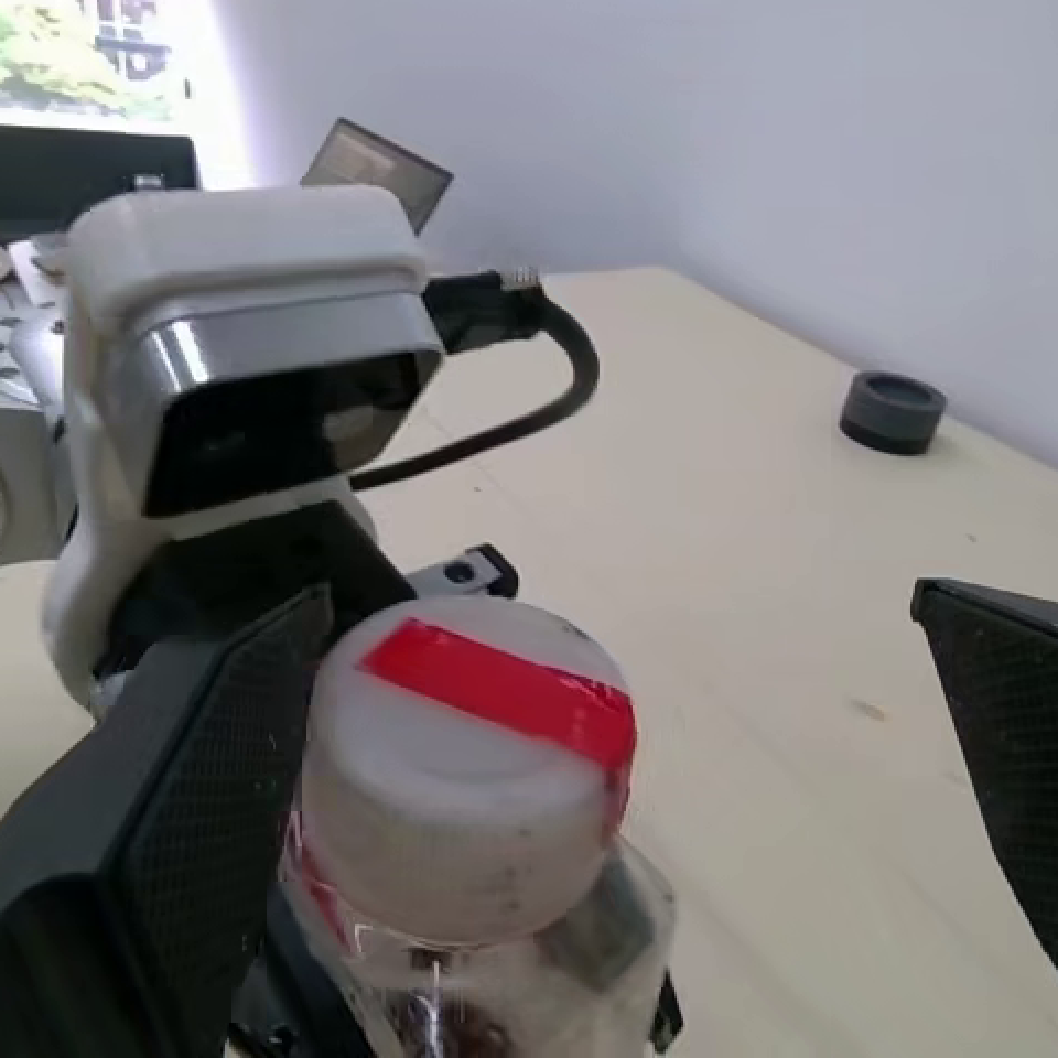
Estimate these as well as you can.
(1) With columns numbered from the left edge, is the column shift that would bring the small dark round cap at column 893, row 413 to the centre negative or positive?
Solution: negative
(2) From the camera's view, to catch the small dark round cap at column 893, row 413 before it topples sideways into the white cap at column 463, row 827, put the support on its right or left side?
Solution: left
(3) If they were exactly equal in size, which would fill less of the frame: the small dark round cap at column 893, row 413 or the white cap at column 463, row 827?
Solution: the small dark round cap
